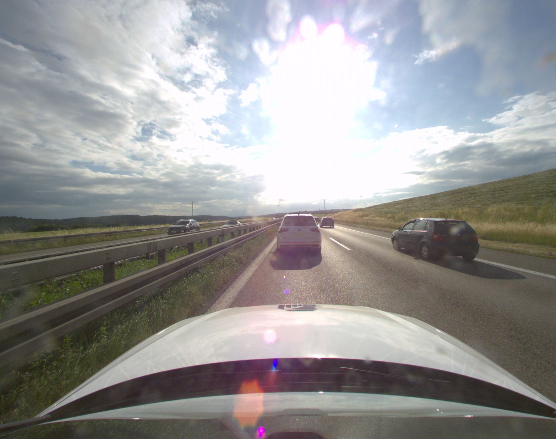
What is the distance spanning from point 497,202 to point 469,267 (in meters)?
46.3

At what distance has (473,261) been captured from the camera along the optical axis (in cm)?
733

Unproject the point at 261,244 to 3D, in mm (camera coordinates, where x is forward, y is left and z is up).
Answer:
(12389, 834, -1289)

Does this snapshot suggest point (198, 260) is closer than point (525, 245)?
Yes

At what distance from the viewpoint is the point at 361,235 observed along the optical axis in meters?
18.3

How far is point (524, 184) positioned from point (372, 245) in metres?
71.1

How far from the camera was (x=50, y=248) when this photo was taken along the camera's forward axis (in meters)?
16.4

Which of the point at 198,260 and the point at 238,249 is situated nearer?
the point at 198,260

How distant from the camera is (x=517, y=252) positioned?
9.24 m

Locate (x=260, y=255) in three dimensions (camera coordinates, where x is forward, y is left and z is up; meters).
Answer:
(9.48, 0.68, -1.40)

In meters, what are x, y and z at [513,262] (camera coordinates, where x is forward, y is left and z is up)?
(7.09, -7.51, -1.37)

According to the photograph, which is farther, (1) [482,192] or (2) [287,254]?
(1) [482,192]

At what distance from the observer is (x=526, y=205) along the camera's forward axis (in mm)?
29917

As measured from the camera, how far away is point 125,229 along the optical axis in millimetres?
23903

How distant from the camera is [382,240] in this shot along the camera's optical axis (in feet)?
46.1

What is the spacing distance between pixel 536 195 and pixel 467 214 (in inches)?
758

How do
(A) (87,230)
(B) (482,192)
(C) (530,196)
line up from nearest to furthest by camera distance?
(A) (87,230)
(C) (530,196)
(B) (482,192)

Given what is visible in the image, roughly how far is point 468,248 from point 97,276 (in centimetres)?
934

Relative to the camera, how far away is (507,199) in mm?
38163

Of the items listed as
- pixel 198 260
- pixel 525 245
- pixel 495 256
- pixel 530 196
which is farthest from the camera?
pixel 530 196

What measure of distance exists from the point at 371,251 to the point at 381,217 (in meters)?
49.0

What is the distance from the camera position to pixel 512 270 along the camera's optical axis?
238 inches

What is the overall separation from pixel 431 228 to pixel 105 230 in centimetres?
2666
